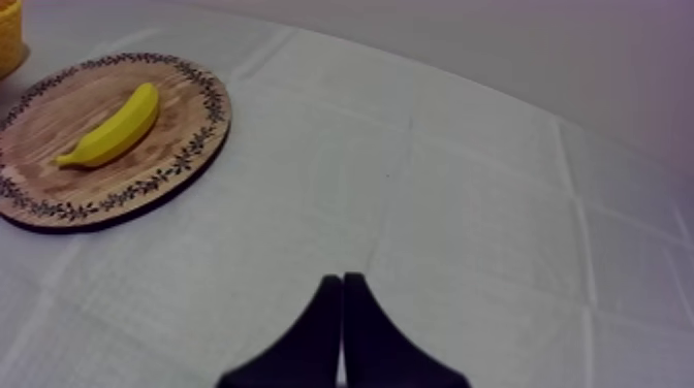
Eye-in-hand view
In the comparison between the spot at pixel (379,350) and the spot at pixel (556,231), the closer to the camera is the spot at pixel (379,350).
Of the spot at pixel (57,363) and the spot at pixel (123,249), the one sitting further away is the spot at pixel (123,249).
The spot at pixel (49,355) appears at a camera distance of 197 millimetres.
The vector from the spot at pixel (492,71) to the spot at pixel (647,257) has a length of 365 millimetres.
The distance between the lens and the spot at pixel (647,257) is 404 millimetres.
In camera coordinates, the spot at pixel (492,71) has a depth of 592 millimetres.
